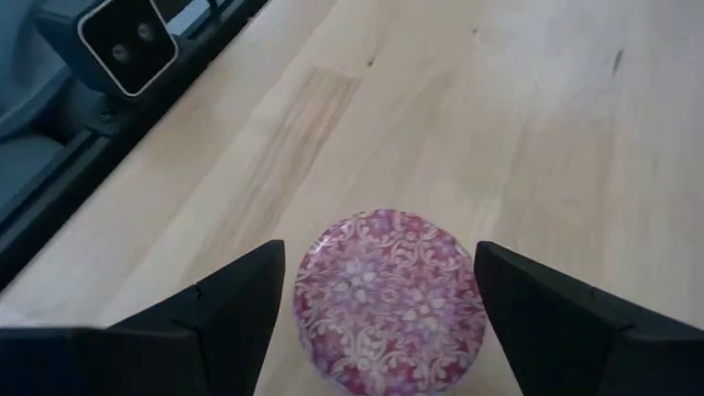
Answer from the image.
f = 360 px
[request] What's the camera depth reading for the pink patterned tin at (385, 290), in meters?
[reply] 0.105 m
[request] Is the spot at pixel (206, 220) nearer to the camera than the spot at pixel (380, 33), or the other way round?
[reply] the spot at pixel (206, 220)
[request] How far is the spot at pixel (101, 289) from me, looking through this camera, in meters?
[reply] 0.150 m
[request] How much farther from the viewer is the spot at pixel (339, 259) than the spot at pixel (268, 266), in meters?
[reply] 0.021 m
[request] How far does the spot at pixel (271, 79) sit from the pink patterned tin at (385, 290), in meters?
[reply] 0.155 m
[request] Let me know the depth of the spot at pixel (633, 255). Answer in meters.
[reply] 0.156 m
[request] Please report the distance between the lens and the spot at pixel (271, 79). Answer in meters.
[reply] 0.211 m
